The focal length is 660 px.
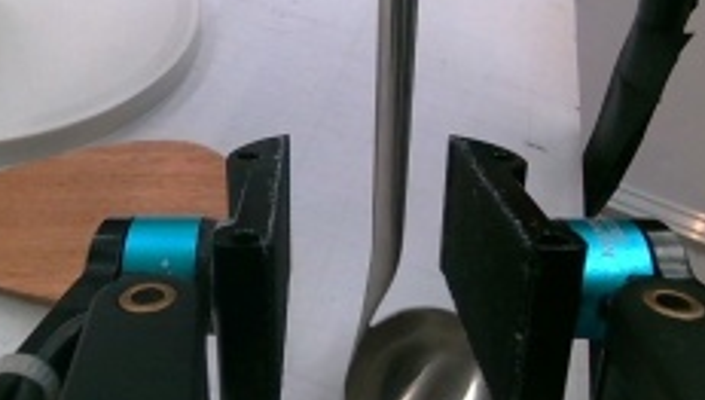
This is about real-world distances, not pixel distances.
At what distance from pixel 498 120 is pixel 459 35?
0.234 ft

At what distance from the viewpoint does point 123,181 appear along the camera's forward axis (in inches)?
9.36

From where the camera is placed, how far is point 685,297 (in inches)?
2.75

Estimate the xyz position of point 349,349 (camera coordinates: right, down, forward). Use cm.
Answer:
(-0.2, 4.9, 22.4)

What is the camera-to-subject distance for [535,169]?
0.31 meters

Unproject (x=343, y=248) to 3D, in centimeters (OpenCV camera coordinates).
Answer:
(-0.4, 1.8, 25.2)

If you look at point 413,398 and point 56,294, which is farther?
point 56,294

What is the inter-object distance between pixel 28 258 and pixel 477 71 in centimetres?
23.9

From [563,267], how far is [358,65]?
271 mm

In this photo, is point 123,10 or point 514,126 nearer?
point 123,10

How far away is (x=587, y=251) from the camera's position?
0.239 feet

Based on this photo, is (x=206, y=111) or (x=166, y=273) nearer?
(x=166, y=273)

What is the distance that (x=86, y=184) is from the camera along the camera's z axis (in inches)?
9.19

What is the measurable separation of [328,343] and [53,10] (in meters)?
0.20

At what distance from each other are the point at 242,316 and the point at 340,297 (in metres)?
0.16

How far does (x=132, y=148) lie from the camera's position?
0.25m

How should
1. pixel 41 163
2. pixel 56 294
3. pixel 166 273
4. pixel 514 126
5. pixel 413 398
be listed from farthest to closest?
pixel 514 126 → pixel 41 163 → pixel 56 294 → pixel 413 398 → pixel 166 273

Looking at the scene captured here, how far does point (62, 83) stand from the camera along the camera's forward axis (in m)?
0.26

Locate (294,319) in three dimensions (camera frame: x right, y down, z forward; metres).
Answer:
(-0.020, 0.040, 0.226)

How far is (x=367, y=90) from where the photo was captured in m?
0.32

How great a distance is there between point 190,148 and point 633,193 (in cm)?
124.8

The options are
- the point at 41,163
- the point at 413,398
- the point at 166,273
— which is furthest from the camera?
the point at 41,163

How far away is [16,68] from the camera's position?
10.15 inches
